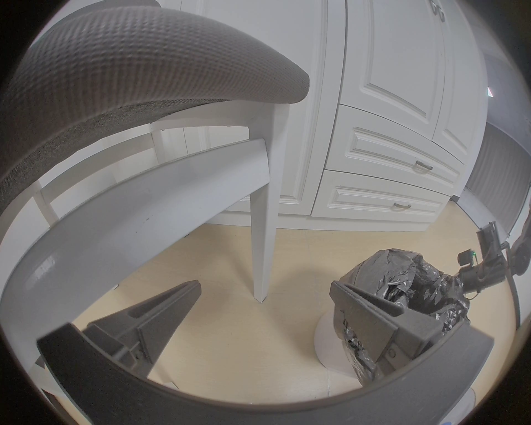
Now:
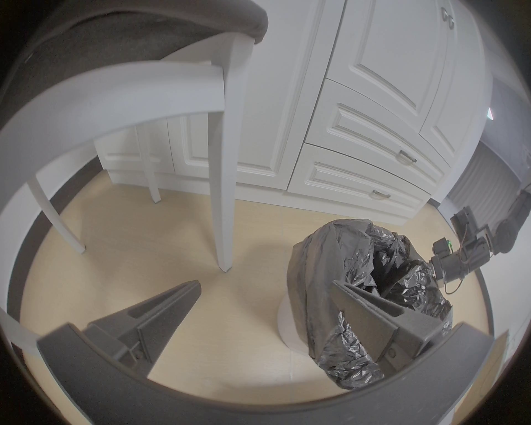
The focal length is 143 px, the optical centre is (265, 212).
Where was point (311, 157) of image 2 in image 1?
[332, 182]
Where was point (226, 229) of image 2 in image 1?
[266, 270]
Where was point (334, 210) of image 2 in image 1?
[357, 227]
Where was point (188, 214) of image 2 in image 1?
[217, 247]
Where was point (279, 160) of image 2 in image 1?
[301, 188]
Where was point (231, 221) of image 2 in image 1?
[270, 263]
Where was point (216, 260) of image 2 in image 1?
[250, 291]
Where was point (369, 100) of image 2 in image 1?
[382, 119]
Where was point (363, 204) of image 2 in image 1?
[385, 217]
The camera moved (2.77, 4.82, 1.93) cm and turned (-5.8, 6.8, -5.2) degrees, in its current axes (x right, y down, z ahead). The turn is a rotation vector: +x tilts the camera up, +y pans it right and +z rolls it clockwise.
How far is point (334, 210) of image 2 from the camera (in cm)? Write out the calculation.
In image 1: (357, 227)
Lens distortion: too large to triangulate
Estimated depth ≈ 58.6 cm
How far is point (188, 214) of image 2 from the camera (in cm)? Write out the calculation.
In image 1: (217, 247)
Lens distortion: too large to triangulate
Estimated depth ≈ 45.3 cm
